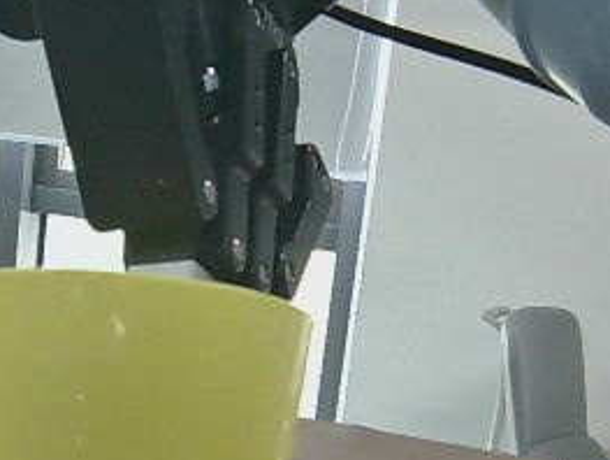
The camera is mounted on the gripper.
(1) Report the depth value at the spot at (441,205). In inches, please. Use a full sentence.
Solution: The camera sees the spot at (441,205) at a depth of 75.4 in.
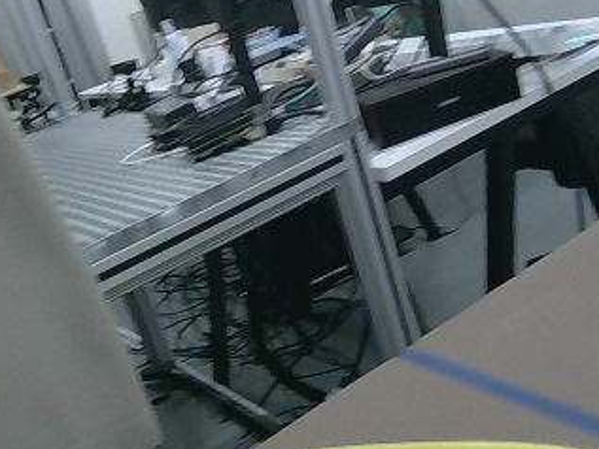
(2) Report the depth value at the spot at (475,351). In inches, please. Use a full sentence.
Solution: The camera sees the spot at (475,351) at a depth of 19.4 in.
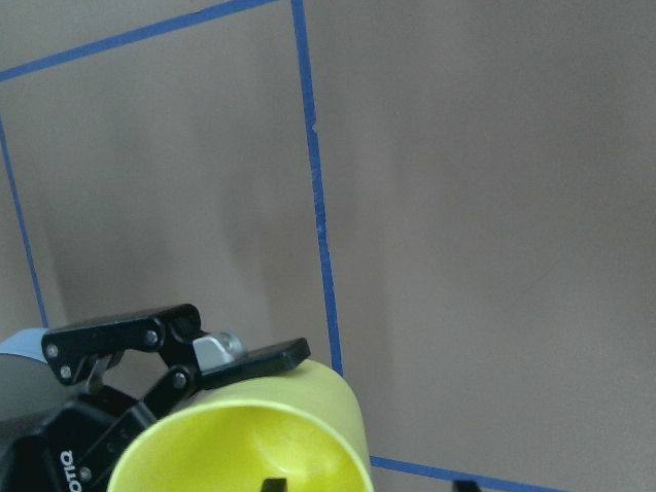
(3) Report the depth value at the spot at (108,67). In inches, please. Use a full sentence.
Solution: The camera sees the spot at (108,67) at a depth of 17.5 in.
